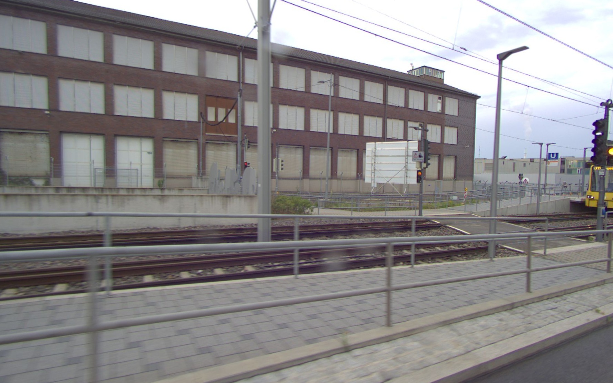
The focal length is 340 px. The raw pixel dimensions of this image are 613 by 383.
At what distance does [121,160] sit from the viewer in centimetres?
3171

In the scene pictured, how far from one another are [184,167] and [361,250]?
2928 centimetres

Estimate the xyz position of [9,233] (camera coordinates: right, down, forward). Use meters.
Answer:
(-8.52, 1.14, 9.72)

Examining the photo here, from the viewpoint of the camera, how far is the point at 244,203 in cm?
1308

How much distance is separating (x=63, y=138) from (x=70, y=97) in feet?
11.6

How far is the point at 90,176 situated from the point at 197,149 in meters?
9.65

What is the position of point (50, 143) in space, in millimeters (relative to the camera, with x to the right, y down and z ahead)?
(-21808, -3952, 28868)

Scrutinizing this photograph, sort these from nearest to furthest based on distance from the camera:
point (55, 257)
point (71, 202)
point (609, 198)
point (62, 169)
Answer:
1. point (55, 257)
2. point (71, 202)
3. point (609, 198)
4. point (62, 169)

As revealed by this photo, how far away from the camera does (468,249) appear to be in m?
9.46

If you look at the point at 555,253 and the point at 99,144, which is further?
the point at 99,144

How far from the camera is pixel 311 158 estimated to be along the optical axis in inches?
1631

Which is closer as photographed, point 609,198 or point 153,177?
point 609,198

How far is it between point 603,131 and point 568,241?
11.9 feet

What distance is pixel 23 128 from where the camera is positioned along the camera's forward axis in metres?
28.2

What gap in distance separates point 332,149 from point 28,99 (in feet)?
98.8

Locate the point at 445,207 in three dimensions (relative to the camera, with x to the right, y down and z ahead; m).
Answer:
(8.27, 0.94, 20.31)

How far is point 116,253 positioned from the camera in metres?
7.80

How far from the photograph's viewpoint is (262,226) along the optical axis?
9.07 metres

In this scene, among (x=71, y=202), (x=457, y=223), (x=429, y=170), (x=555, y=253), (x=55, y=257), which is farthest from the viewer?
(x=429, y=170)

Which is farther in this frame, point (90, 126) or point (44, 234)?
point (90, 126)

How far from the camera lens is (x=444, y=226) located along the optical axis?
13.4 meters

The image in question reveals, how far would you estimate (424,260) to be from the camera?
317 inches

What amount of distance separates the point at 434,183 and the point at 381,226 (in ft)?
114
